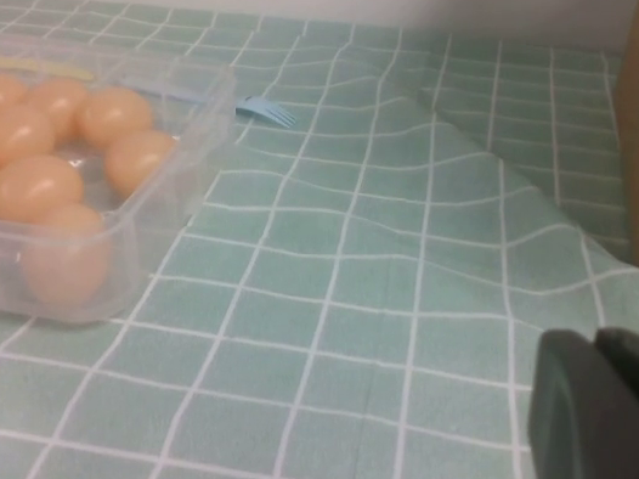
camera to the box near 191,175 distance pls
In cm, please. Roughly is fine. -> About 41 cm from the camera.
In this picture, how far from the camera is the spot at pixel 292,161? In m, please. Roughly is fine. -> 0.49 m from the camera.
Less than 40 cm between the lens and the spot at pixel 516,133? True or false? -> False
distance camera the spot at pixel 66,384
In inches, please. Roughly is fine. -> It's 13 in away.
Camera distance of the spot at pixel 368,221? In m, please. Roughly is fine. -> That's 0.44 m.
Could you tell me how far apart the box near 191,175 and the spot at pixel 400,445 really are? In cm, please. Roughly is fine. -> About 20 cm, straight-line.
